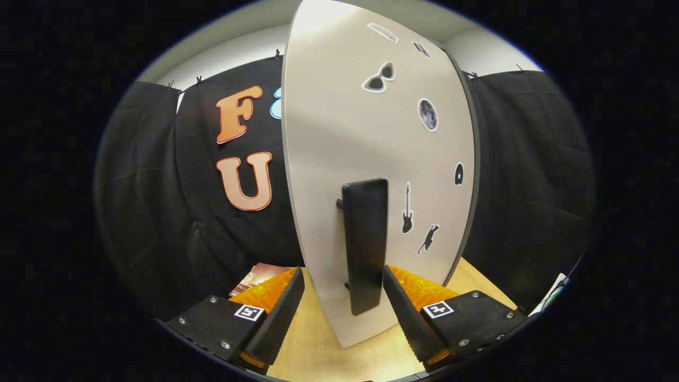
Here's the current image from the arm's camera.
depth to the surface at (240, 116) (inches) = 24
the surface at (290, 256) depth estimate (inches) = 33
the surface at (196, 175) observed depth (inches) = 26
sensor-to-surface at (225, 150) distance (inches) = 25
